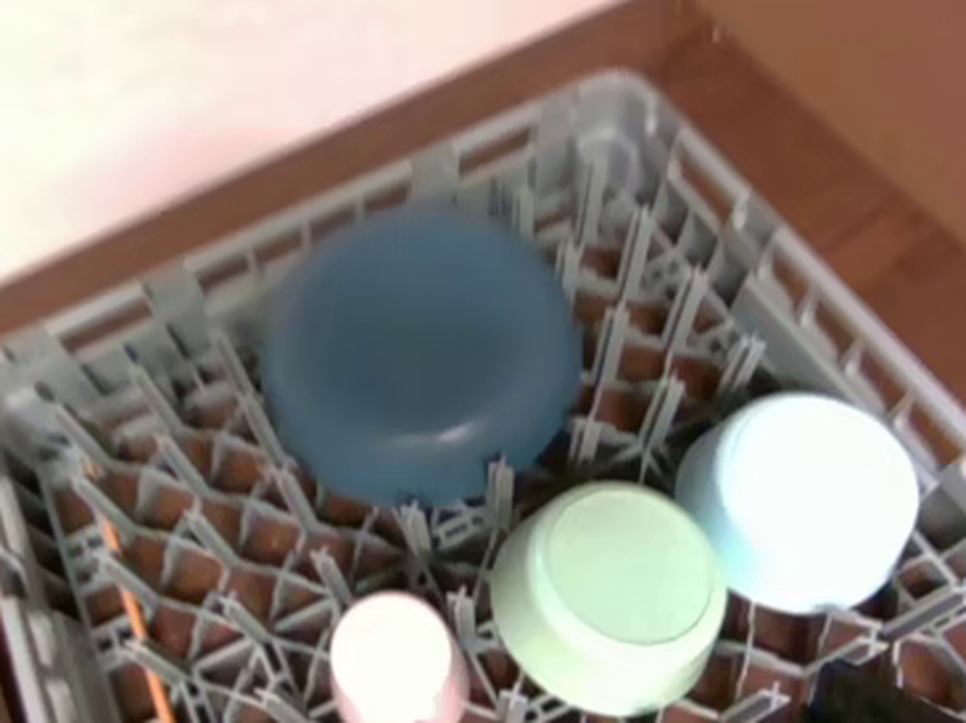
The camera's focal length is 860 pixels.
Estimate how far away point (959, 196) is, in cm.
57.6
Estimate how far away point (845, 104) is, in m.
0.631
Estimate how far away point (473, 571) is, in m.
0.513
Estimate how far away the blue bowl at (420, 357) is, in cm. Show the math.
Physical size ≈ 18.5 cm
Edges: (262, 357), (579, 357)
Size in pixels = 579 - 262 = 317 px
Distance from the camera = focal length × physical size / size in pixels = 860 × 18.5 / 317 = 50.2 cm
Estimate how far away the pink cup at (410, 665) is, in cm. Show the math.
Physical size ≈ 6.1 cm
Edges: (334, 689), (457, 651)
Size in pixels = √((457 - 334)² + (689 - 651)²) = 129 px
Distance from the camera = focal length × physical size / size in pixels = 860 × 6.1 / 129 = 40.7 cm
